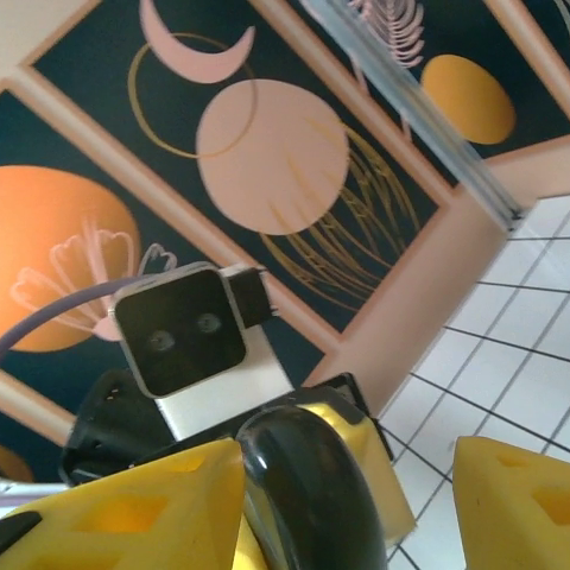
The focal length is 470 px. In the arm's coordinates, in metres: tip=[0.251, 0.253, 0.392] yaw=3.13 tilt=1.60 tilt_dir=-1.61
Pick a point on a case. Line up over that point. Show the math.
Case: pixel (304, 500)
Spot straight below the gripper: (348, 463)
Offset right in the picture ≈ -0.008 m
Offset up in the picture ≈ -0.007 m
Picture right, in the arm's axes = (cos(yaw), sin(yaw)) = (cos(3.13), sin(3.13)) = (-1.000, 0.012)
Picture up, in the arm's axes = (-sin(yaw), cos(yaw)) = (-0.012, -1.000)
Move = offset right × picture right + offset up × picture up = -0.008 × (-1.000, 0.012) + (-0.007) × (-0.012, -1.000) = (0.008, 0.007) m
Goal = tip + move = (0.251, 0.253) + (0.008, 0.007) = (0.259, 0.260) m
Length of the move = √(0.008² + 0.007²) = 0.011 m
Lined up before the move (within 0.02 m)? 0.011 < 0.02, so yes
